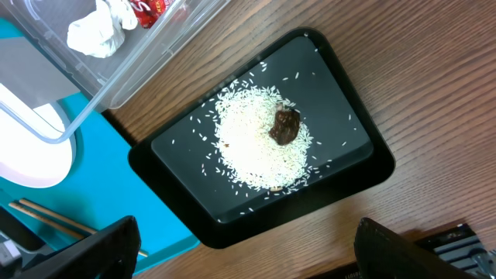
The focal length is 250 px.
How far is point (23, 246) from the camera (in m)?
0.445
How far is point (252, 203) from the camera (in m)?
0.363
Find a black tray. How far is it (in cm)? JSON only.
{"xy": [197, 194], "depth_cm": 37.3}
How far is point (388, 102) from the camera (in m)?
0.275
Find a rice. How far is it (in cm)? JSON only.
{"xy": [264, 163], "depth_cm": 33.0}
